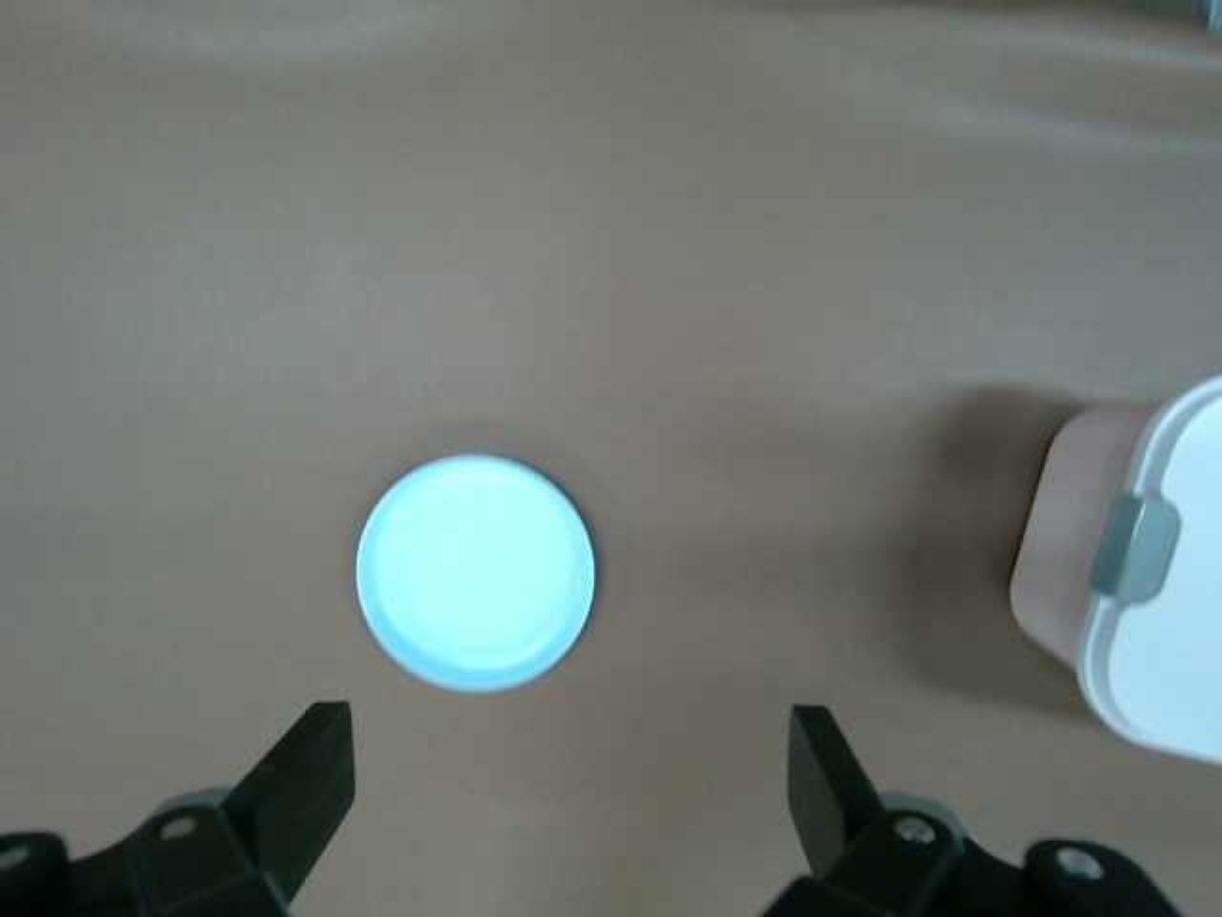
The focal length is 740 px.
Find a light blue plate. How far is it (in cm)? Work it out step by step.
Pixel: (478, 553)
Opposite edges: (358, 573), (594, 573)
Apparent span = 594 - 358 = 236 px
Actual span ≈ 18.8 cm
Distance = focal length · actual span / apparent span = 740 · 18.8 / 236 = 58.9 cm
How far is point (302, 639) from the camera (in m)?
0.60
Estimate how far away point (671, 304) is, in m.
0.58
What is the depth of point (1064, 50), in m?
0.56
